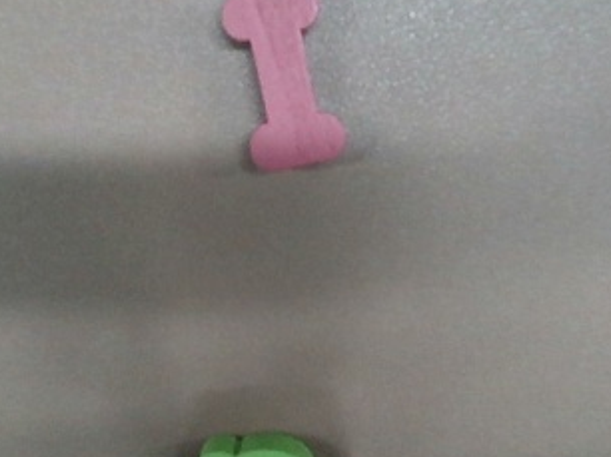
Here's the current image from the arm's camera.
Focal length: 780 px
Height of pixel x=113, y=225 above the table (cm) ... 0
